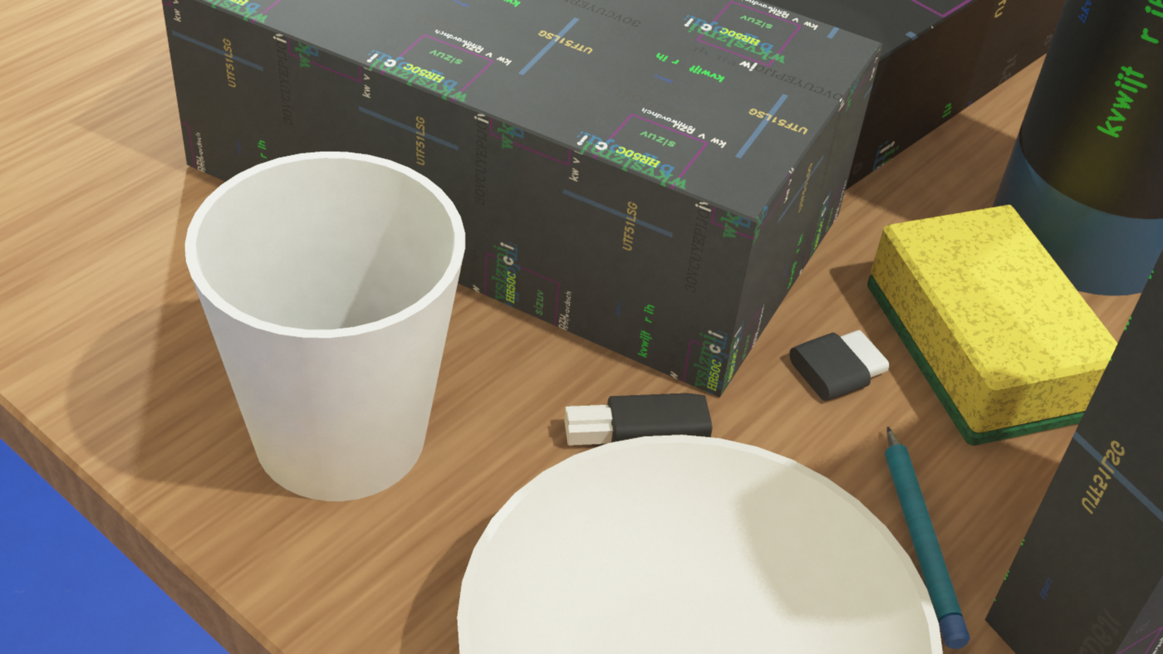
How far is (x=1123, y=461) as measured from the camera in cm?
38.4

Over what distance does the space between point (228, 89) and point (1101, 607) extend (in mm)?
350

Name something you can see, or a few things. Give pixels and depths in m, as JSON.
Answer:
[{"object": "sponge", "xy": [990, 322], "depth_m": 0.511}, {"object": "box", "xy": [562, 143], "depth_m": 0.481}]

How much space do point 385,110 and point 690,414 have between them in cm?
14.9

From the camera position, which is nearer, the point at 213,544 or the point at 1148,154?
the point at 213,544

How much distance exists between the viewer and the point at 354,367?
0.419 metres

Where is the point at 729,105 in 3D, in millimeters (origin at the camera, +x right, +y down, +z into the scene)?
(51, -76, 501)

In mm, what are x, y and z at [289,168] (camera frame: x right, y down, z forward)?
(-91, -49, 457)

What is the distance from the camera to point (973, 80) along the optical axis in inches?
25.19

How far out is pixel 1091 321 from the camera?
515 millimetres

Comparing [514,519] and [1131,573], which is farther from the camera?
[514,519]

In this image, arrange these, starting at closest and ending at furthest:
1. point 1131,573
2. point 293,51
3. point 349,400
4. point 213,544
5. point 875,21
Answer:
point 1131,573, point 349,400, point 213,544, point 293,51, point 875,21

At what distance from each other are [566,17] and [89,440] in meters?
0.222

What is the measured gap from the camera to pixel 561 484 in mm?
451

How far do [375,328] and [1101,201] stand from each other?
0.287 meters

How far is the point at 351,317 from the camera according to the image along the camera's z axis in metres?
0.497

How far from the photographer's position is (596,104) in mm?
497

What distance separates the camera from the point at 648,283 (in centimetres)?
50.1
